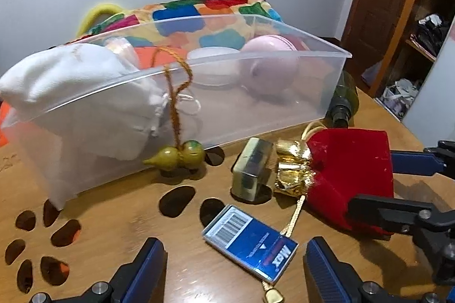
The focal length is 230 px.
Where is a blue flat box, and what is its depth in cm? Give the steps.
Pixel: (250, 247)
Edges: (212, 220), (287, 266)
Span in the image = √((287 - 212)² + (266 - 220)²) = 88 px
Actual span ≈ 4.9 cm
Distance = focal length · actual span / span in the image = 230 · 4.9 / 88 = 12.8 cm
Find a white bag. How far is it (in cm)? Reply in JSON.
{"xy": [84, 94], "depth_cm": 9.5}
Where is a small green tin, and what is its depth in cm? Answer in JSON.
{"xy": [252, 172], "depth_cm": 13.7}
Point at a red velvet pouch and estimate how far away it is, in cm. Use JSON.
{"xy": [352, 174], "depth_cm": 14.3}
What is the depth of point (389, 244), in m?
0.14
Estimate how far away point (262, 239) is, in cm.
12.3
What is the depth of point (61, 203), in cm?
13.3
